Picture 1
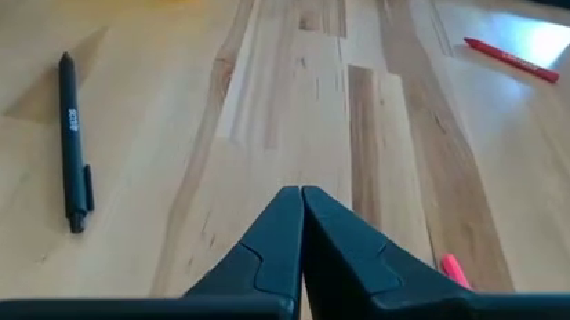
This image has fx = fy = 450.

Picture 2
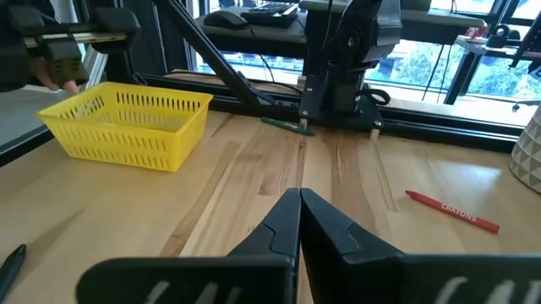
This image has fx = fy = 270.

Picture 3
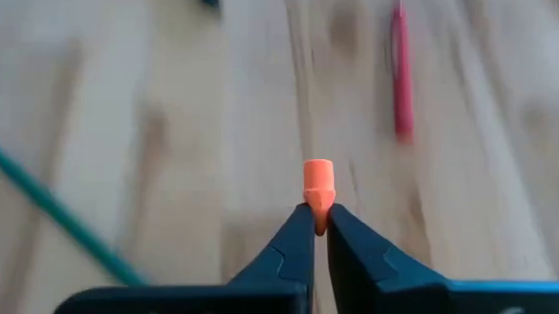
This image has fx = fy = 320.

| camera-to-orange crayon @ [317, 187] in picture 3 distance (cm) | 10.6 |
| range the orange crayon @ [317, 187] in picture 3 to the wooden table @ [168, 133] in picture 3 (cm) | 9.3 |
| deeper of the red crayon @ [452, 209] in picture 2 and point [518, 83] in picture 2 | point [518, 83] in picture 2 |
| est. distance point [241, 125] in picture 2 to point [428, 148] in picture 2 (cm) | 27.6 |
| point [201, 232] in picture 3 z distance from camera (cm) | 14.2 |
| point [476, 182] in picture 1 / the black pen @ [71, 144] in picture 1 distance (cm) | 24.9 |
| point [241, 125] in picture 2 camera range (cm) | 41.2 |
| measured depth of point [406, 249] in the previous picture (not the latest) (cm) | 23.8 |
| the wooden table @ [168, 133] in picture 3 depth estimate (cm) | 16.4 |
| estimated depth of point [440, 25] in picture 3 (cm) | 16.7 |
